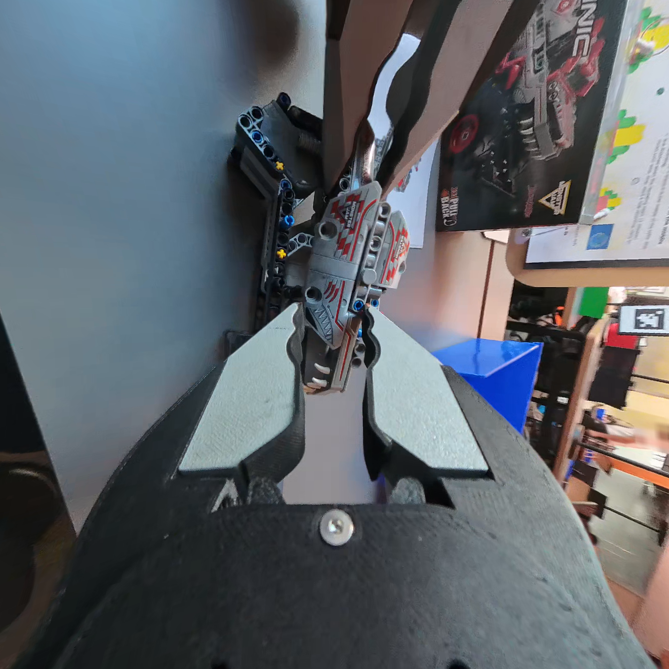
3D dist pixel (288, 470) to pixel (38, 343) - 14.1 cm.
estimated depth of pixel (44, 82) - 11.7 cm.
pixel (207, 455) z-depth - 6.6 cm.
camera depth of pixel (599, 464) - 495.5 cm.
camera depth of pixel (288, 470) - 7.6 cm.
